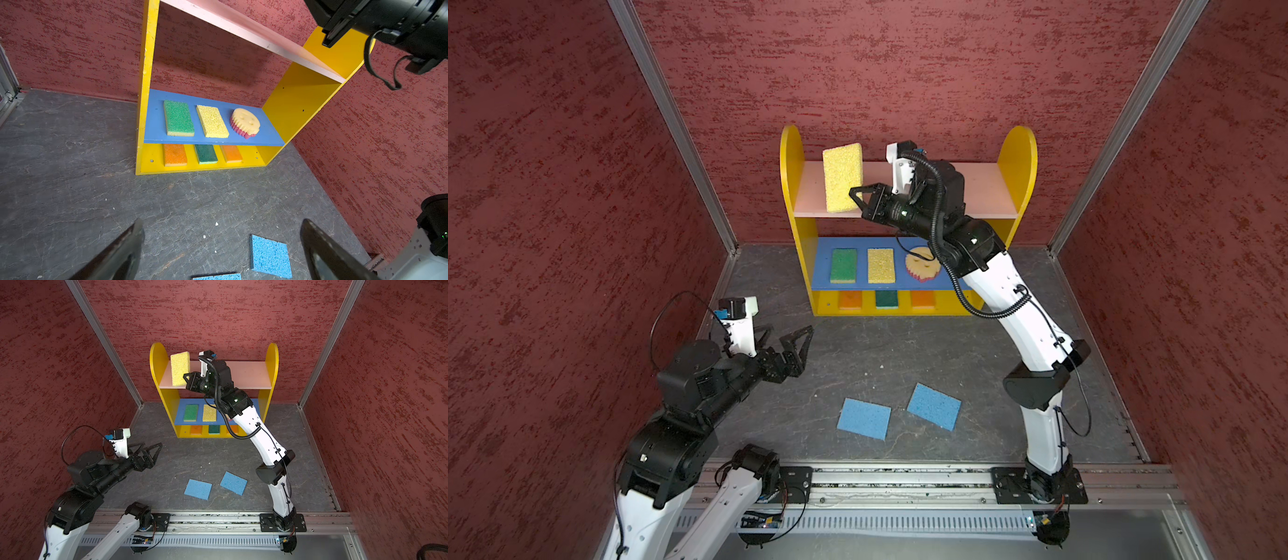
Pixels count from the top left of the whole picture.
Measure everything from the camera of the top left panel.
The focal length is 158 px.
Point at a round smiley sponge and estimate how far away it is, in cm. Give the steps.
Position in the image: (244, 122)
Endpoints: (232, 115), (258, 131)
Apparent size = √((258 - 232)² + (131 - 115)²) = 31 px
Physical size ≈ 10.0 cm
Distance = focal length · physical size / apparent size = 158 · 10.0 / 31 = 51.0 cm
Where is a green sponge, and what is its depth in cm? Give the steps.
Position in the image: (179, 118)
Endpoints: (165, 119), (190, 116)
Apparent size = √((190 - 165)² + (119 - 116)²) = 25 px
Physical size ≈ 6.9 cm
Distance = focal length · physical size / apparent size = 158 · 6.9 / 25 = 43.6 cm
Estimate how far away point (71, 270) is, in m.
0.292
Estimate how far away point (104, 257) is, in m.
0.068
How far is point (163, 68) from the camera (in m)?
0.593
